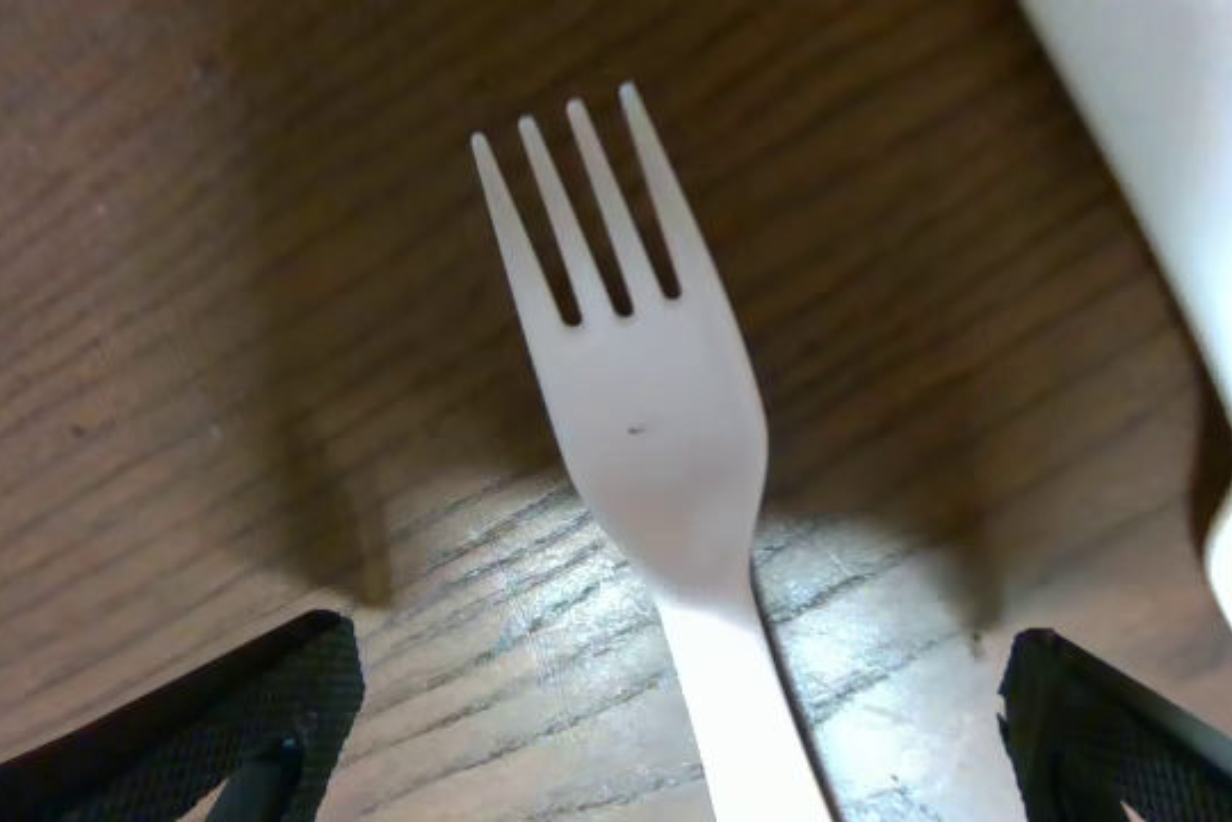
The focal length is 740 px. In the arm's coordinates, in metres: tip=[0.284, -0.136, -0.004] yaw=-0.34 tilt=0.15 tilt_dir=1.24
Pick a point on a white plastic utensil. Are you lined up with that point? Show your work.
White plastic utensil: pixel (1162, 65)
Going straight down, the gripper lands at: (674, 642)
Error right in the picture ≈ 0.052 m
Error up in the picture ≈ 0.074 m
Picture right, in the arm's axes = (cos(yaw), sin(yaw)) = (cos(-0.34), sin(-0.34)) = (0.943, -0.333)
Picture up, in the arm's axes = (-sin(yaw), cos(yaw)) = (0.333, 0.943)
Move = error right × picture right + error up × picture up = 0.052 × (0.943, -0.333) + 0.074 × (0.333, 0.943) = (0.074, 0.052) m
Goal = tip + move = (0.284, -0.136) + (0.074, 0.052) = (0.358, -0.084) m
Length of the move = √(0.074² + 0.052²) = 0.090 m
Lined up (within 0.02 m)? 0.090 ≥ 0.02, so no
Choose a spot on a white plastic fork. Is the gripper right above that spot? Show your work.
White plastic fork: pixel (649, 389)
Going straight down, the gripper lands at: (674, 642)
Error right in the picture ≈ -0.003 m
Error up in the picture ≈ 0.036 m
Picture right, in the arm's axes = (cos(yaw), sin(yaw)) = (cos(-0.34), sin(-0.34)) = (0.943, -0.333)
Picture up, in the arm's axes = (-sin(yaw), cos(yaw)) = (0.333, 0.943)
Move = error right × picture right + error up × picture up = -0.003 × (0.943, -0.333) + 0.036 × (0.333, 0.943) = (0.009, 0.035) m
Goal = tip + move = (0.284, -0.136) + (0.009, 0.035) = (0.293, -0.101) m
Length of the move = √(0.009² + 0.035²) = 0.036 m
Lined up (within 0.02 m)? 0.036 ≥ 0.02, so no
